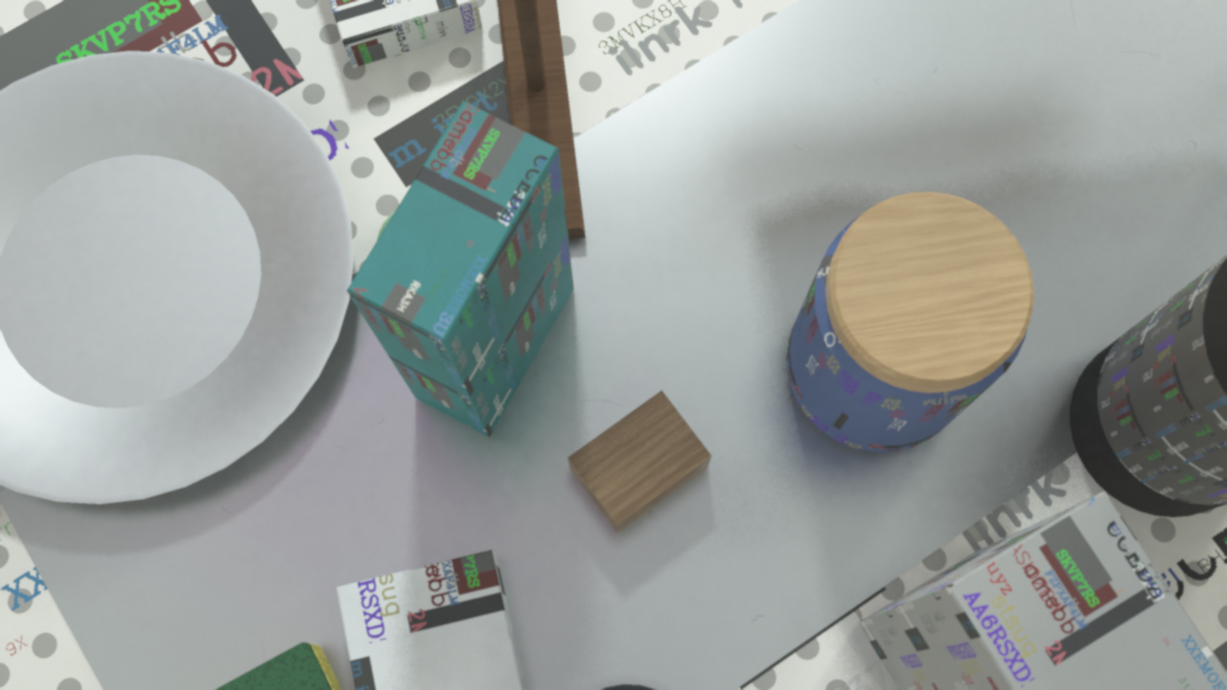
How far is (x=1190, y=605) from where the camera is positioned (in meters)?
0.63

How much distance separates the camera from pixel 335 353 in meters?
0.66

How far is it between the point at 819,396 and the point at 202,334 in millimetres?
292

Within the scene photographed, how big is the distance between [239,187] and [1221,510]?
0.49m

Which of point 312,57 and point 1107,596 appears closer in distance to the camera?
point 1107,596

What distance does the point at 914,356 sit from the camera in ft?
1.74

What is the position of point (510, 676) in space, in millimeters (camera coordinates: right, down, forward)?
(-44, 142, 596)

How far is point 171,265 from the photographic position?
67.1cm

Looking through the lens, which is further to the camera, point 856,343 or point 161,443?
point 161,443

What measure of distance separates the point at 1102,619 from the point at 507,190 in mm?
250

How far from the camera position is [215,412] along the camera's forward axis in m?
0.64

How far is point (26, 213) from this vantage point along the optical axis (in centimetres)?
67.8

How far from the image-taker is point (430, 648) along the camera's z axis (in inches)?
23.61

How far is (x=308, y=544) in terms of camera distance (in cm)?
63.9

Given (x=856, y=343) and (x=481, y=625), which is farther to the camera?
(x=481, y=625)

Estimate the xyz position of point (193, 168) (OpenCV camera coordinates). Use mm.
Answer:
(-207, -87, 684)

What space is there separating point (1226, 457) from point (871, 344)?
0.14 meters
